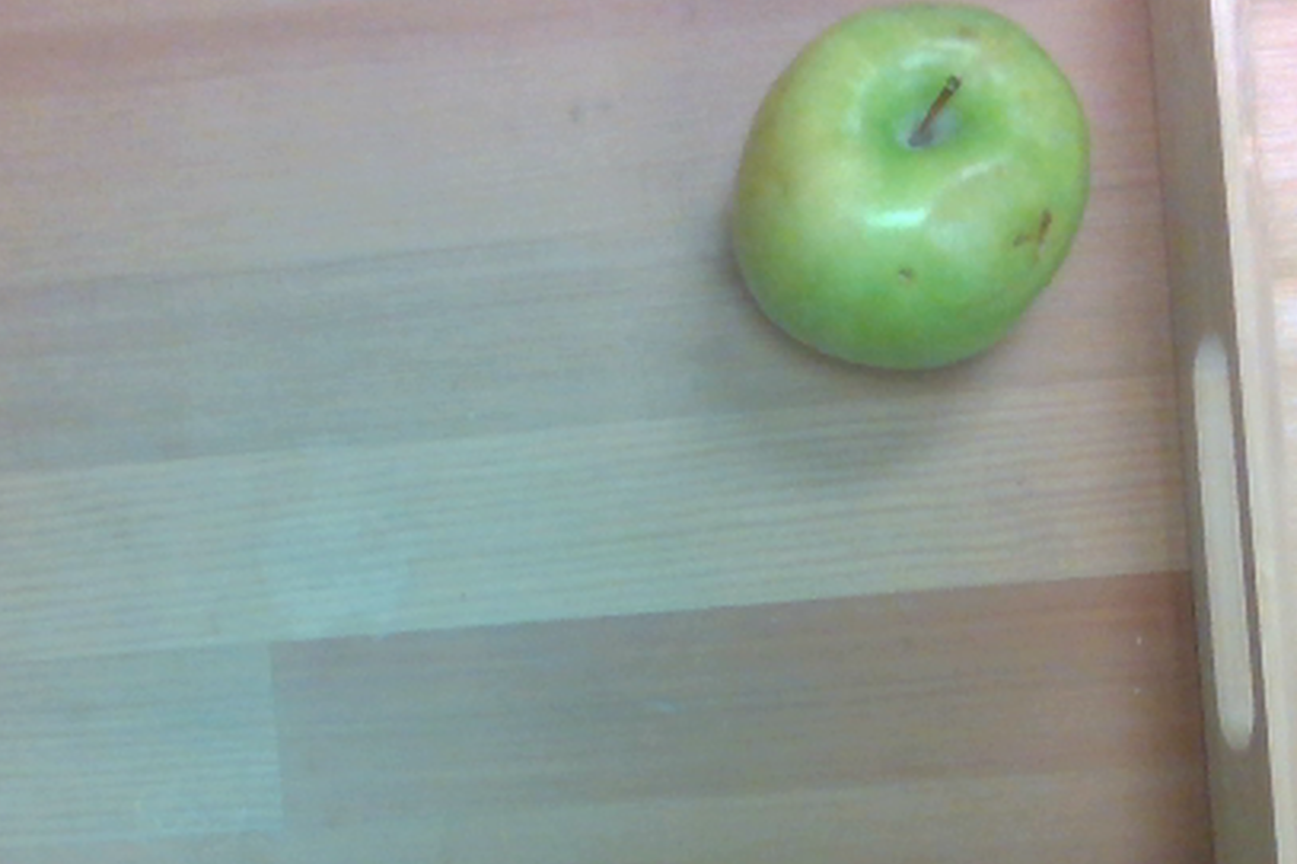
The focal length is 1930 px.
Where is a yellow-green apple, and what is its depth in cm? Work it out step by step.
Location: (916, 183)
Endpoints: (760, 108), (1062, 259)
Size in pixels = √((1062 - 760)² + (259 - 108)²) = 338 px
Physical size ≈ 6.7 cm
Depth = focal length × physical size / size in pixels = 1930 × 6.7 / 338 = 38.3 cm
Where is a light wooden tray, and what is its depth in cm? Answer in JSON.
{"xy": [1279, 639], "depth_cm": 38.8}
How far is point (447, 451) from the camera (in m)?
0.432
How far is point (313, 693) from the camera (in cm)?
43.1
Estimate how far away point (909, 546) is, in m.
0.427
